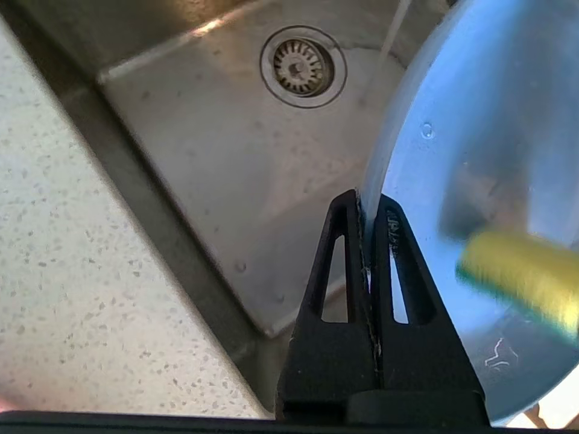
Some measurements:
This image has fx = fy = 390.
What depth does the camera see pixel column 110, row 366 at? Looks like 9.7 inches.
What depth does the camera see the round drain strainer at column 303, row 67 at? Looks like 20.9 inches.
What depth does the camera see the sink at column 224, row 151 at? Looks like 19.3 inches.
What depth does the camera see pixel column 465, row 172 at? Looks like 6.8 inches.
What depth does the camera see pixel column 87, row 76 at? Looks like 17.6 inches.
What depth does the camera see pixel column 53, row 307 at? Looks like 9.7 inches.
